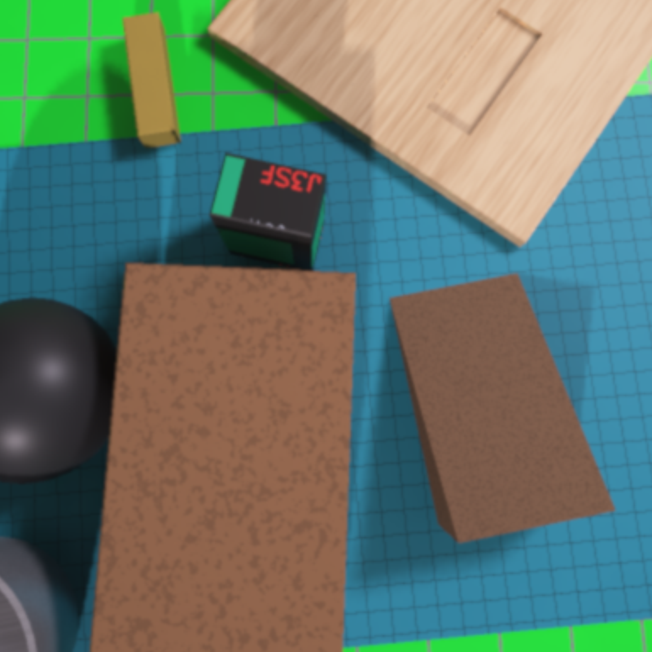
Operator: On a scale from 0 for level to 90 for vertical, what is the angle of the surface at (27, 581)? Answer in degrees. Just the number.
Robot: 87
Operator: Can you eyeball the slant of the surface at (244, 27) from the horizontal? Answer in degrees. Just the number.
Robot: 0
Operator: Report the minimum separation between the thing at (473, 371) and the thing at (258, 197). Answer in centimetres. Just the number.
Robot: 3.5
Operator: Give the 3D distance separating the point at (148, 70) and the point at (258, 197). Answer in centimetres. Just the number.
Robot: 10.3
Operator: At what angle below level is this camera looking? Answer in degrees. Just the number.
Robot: 84
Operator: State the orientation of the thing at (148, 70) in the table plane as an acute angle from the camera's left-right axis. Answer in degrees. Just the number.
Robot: 80
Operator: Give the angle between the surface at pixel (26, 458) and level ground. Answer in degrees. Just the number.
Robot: 49
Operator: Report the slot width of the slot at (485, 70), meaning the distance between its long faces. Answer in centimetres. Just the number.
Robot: 2.3
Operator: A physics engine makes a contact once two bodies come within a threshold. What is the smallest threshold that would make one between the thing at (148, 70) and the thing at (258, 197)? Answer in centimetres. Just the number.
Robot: 4.0
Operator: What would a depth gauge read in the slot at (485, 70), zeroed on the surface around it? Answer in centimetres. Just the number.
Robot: 0.3
